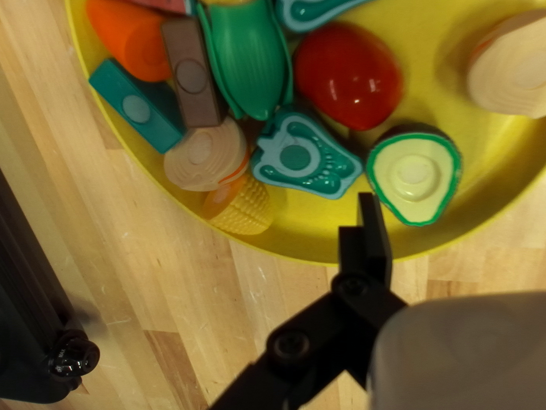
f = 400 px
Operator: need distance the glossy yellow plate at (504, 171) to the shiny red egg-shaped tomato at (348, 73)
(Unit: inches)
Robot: About 4.0 inches.
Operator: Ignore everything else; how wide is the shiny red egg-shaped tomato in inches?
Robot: About 2.2 inches.
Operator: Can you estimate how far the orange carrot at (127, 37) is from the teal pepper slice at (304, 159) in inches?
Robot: About 4.0 inches.
